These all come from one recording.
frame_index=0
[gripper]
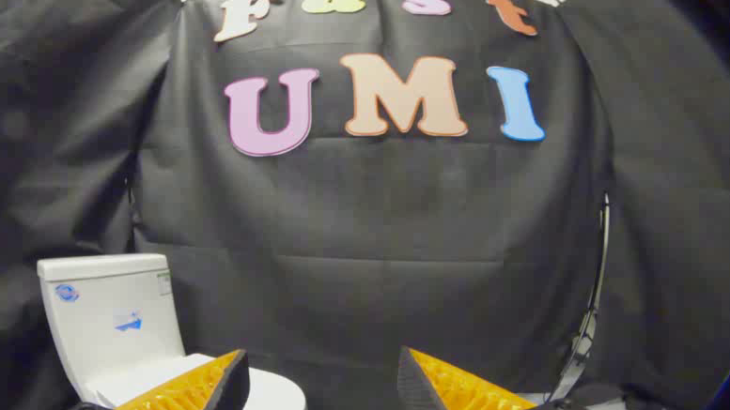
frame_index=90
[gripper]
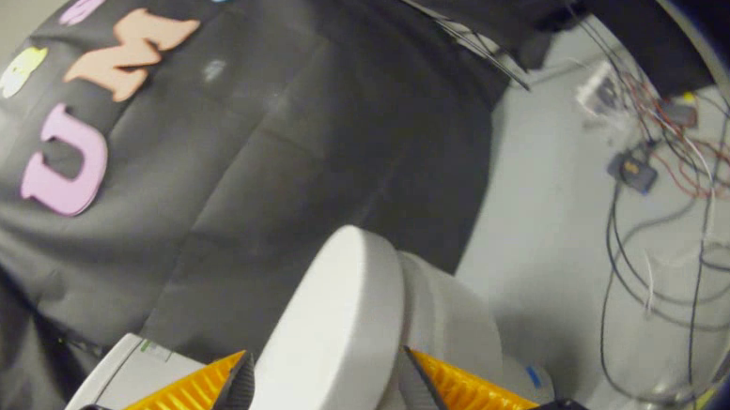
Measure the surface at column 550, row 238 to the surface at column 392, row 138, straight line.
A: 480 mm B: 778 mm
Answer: A
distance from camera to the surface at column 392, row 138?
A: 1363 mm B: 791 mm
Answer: B
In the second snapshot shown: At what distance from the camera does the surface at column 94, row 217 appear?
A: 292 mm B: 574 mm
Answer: B
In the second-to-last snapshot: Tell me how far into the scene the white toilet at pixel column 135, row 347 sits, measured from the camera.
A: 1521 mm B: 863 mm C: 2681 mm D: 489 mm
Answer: D
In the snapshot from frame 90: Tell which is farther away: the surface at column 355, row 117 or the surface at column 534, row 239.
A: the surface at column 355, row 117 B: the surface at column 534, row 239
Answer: A
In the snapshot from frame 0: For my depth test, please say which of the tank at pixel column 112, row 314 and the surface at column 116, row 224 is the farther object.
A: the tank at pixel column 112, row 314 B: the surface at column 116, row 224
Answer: B
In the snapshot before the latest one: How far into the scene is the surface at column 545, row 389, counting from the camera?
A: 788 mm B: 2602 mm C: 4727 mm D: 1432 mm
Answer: A
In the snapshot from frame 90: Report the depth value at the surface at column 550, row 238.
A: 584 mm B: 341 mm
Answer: A
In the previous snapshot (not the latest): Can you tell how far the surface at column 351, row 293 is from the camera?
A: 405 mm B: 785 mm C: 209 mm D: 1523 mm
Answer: B
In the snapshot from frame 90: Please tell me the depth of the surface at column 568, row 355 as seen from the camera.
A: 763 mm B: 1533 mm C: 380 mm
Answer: C
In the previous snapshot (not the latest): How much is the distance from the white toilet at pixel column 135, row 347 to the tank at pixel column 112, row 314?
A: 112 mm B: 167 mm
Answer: A
